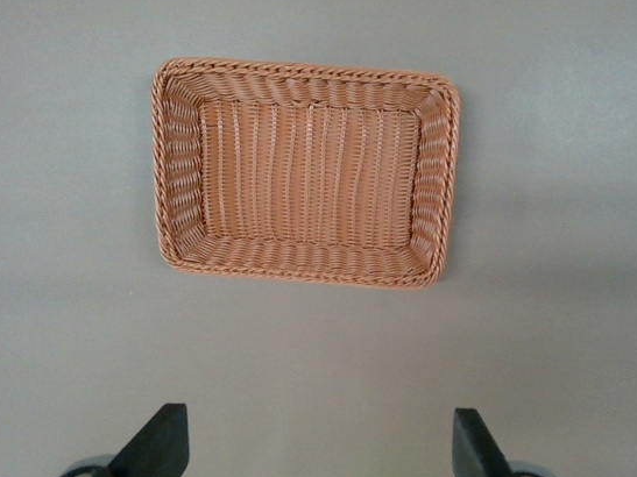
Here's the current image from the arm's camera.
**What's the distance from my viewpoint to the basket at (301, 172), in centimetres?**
57.6 centimetres

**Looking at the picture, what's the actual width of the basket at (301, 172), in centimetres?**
24.4 centimetres

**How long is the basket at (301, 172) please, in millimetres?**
344 millimetres

